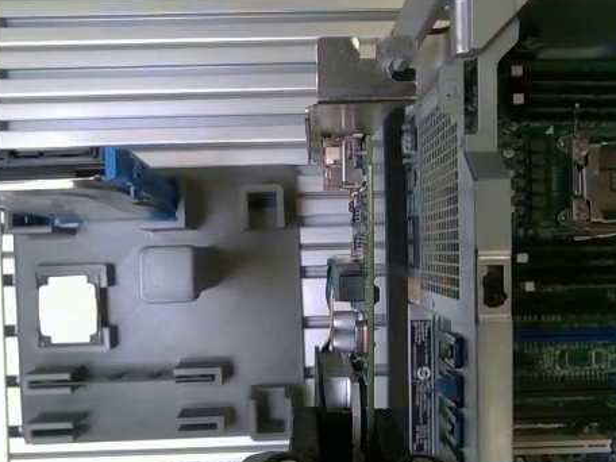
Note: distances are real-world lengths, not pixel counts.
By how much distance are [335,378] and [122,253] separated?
287 millimetres

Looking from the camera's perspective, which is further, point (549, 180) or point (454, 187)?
point (549, 180)

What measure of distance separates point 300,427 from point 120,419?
1.013 ft

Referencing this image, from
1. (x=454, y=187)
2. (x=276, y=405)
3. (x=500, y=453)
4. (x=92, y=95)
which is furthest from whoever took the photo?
(x=92, y=95)

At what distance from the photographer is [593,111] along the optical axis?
40.2cm

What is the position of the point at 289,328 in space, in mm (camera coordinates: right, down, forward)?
(-14, 76, 409)

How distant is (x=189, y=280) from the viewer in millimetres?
272

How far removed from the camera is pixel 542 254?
0.40 metres

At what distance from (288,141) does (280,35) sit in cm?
8.2

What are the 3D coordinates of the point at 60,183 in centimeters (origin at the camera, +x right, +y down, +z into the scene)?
(-12.2, -2.4, 26.3)

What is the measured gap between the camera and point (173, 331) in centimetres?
40.4

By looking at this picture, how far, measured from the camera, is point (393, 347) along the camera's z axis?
397 millimetres

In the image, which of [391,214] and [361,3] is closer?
[391,214]

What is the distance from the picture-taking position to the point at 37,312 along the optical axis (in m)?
0.40

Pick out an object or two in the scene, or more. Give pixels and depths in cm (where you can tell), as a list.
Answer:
- gpu (355, 316)
- tray (157, 364): 40.3 cm

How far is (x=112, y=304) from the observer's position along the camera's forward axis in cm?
40.3

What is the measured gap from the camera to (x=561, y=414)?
1.291 feet

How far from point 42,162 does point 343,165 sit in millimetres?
168
